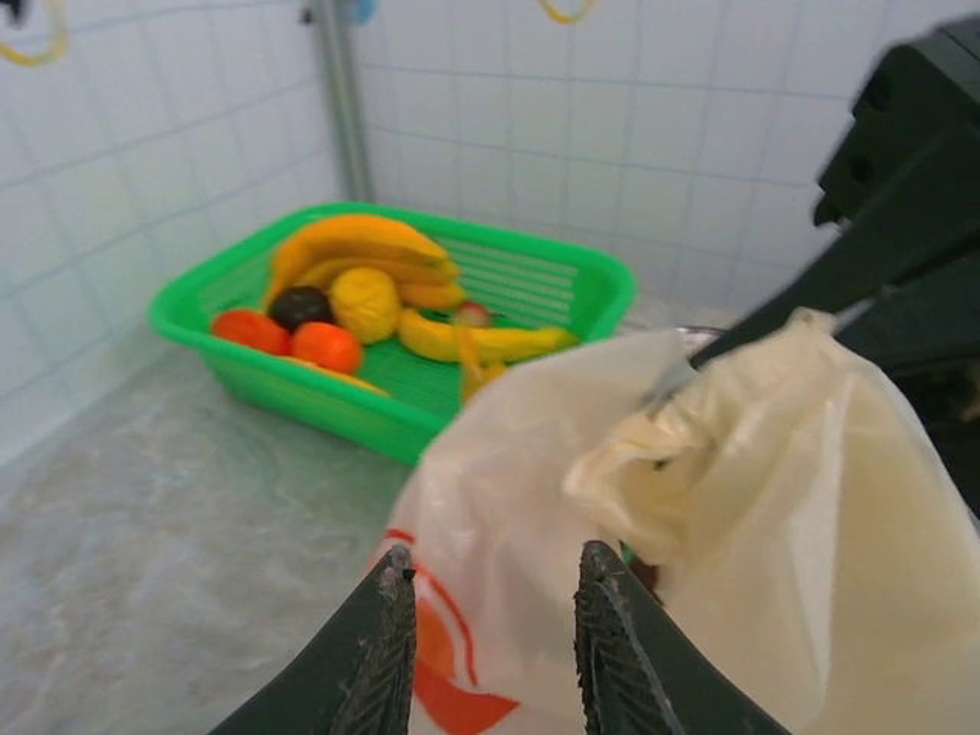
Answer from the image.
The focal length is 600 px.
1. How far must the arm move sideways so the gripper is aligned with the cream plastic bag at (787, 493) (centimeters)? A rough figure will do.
Roughly 5 centimeters to the right.
